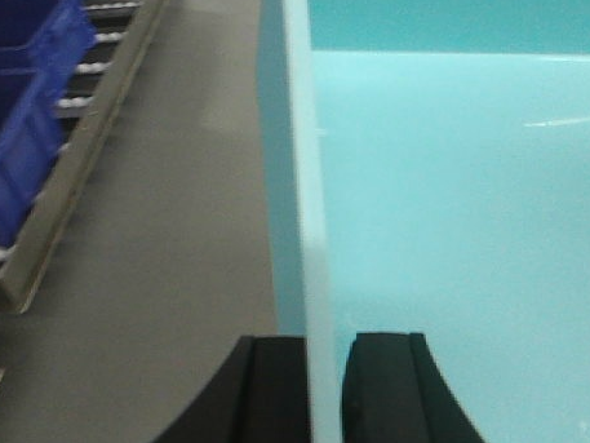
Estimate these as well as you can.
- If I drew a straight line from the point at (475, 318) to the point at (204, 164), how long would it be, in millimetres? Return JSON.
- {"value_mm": 1551}
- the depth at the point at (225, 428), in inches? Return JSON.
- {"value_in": 3.4}
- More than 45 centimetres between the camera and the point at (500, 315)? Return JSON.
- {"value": false}
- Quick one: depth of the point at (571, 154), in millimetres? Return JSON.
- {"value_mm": 224}
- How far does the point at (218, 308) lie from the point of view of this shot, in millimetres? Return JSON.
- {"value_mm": 1476}
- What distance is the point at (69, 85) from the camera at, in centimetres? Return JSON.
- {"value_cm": 159.0}
